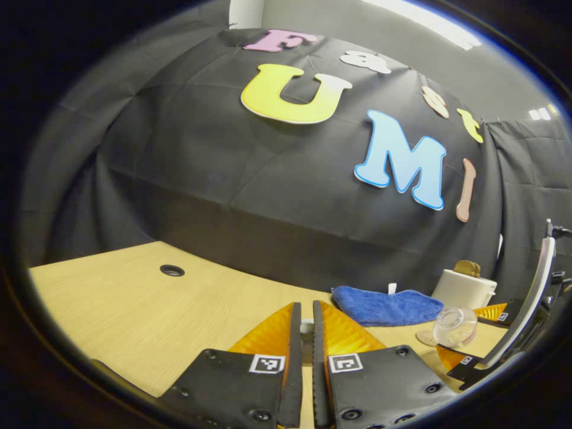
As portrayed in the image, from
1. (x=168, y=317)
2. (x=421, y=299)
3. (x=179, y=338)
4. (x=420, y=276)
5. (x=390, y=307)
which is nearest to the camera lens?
(x=179, y=338)

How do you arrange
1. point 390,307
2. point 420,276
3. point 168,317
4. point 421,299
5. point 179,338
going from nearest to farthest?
point 179,338
point 168,317
point 390,307
point 421,299
point 420,276

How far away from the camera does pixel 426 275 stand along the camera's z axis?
0.511m

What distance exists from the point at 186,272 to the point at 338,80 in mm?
858

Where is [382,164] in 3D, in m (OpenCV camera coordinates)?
(0.296, -0.180, 0.521)

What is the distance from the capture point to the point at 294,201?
0.504 metres

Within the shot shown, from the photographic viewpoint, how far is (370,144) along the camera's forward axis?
524 mm

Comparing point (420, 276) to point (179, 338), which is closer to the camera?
point (179, 338)

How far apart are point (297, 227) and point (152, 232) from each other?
1.520 ft

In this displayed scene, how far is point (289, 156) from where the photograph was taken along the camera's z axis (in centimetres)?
51.3

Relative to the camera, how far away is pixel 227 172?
0.498 m

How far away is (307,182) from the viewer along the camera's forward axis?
510 mm

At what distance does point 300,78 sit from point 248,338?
0.789 meters

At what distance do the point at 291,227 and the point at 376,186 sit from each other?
290mm

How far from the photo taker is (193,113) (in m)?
0.492

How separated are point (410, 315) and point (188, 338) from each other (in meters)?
0.492

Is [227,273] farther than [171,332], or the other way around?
[227,273]

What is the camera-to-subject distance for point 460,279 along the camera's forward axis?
38.3 cm

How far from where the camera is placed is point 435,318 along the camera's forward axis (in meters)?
0.344

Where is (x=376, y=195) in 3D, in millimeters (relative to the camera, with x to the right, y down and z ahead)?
(267, -66, 515)

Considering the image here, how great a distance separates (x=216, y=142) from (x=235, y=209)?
9.19 inches

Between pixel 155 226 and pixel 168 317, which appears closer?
pixel 168 317

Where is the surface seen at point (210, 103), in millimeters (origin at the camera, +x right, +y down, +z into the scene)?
(-263, -419, 497)
